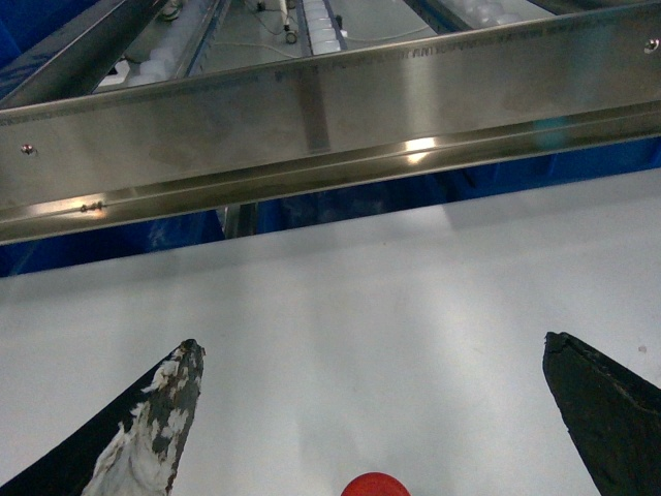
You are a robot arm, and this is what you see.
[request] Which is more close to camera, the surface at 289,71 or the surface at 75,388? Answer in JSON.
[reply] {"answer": "surface at 289,71"}
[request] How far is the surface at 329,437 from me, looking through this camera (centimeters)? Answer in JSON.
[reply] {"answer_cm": 28.5}
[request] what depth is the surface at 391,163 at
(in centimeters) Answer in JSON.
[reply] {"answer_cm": 31.0}
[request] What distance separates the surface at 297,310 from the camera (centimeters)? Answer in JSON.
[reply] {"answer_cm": 34.7}
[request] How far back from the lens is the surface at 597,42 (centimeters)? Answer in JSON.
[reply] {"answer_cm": 26.0}
